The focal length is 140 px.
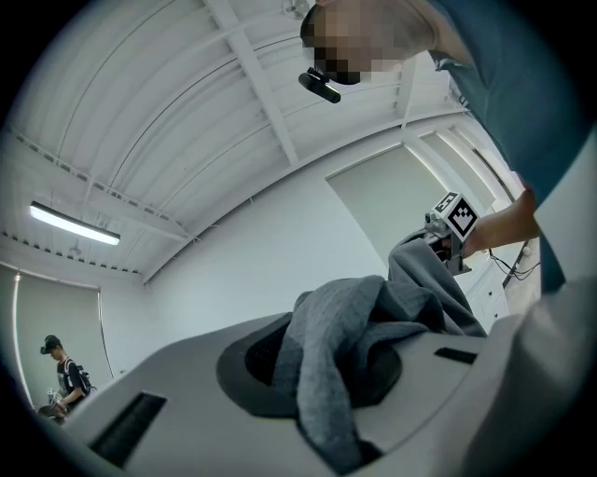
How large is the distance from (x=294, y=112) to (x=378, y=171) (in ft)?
4.078

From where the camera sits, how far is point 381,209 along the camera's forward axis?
57.35 inches

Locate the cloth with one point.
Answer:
[351, 349]

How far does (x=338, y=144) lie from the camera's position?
5.089 ft

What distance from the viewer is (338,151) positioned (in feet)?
5.646

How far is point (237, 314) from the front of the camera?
1486 mm

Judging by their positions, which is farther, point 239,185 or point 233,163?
point 239,185

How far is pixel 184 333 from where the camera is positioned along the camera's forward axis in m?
1.598

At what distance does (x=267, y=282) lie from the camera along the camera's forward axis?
1.484 metres

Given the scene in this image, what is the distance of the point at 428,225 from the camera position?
0.772 feet

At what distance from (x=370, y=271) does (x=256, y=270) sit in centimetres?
121.7

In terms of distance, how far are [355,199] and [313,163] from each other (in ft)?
2.473

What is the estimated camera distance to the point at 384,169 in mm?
1588

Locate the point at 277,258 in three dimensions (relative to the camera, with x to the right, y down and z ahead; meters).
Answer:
(-0.247, 0.198, 1.521)

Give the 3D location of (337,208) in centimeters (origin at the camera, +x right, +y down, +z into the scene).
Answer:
(40.8, -35.7, 150.0)

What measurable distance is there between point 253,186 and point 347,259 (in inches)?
54.54

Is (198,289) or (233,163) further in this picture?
(198,289)

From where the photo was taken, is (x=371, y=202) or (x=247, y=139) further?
(x=371, y=202)
